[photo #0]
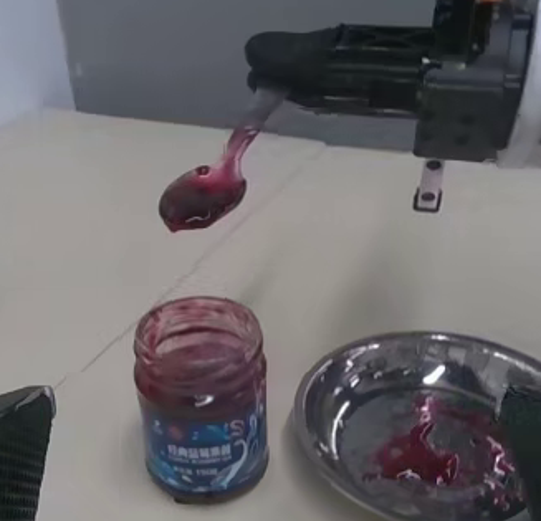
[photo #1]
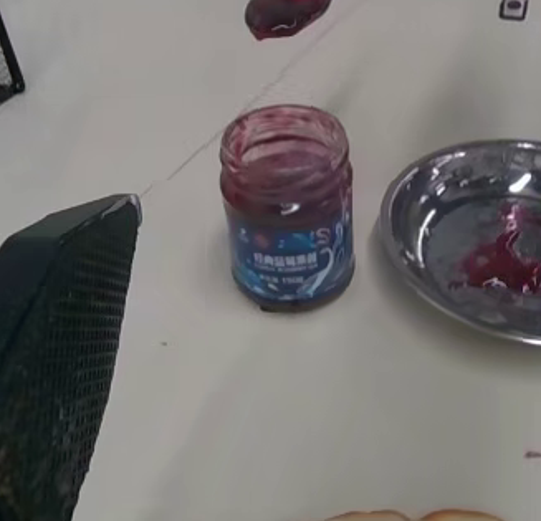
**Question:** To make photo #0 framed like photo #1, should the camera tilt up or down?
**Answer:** down

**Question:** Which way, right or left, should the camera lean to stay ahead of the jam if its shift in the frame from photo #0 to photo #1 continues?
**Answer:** right

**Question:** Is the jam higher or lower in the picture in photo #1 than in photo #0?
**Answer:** higher

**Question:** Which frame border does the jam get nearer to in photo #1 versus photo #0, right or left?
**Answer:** right

